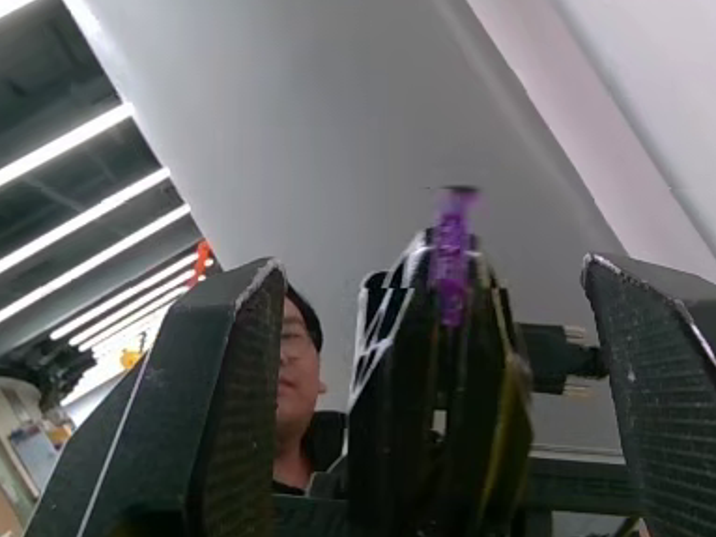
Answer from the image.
Query: Which sits further from the lens, the surface at column 649, row 292 or the fuse at column 455, row 249? Tell me briefly.
Result: It would be the fuse at column 455, row 249.
Query: Compare the depth of the surface at column 184, row 319 and the surface at column 608, row 307; which is closer to the camera? Tell me briefly.
Result: It's the surface at column 184, row 319.
Query: How far back from the lens is the surface at column 75, row 440 in centimetres? Tell me briefly.
Result: It's about 6.7cm away.
Query: Is the surface at column 488, row 332 further away from the camera than the surface at column 690, row 287? (Y/N)
Result: Y
Query: Distance of the surface at column 75, row 440 relative to the fuse at column 455, row 249 in centimetres? Tell me briefly.
Result: Just about 5.5cm.
Query: So how far away from us is the surface at column 642, row 350 in this picture in centimetres? Tell me briefly.
Result: Approximately 8.5cm.
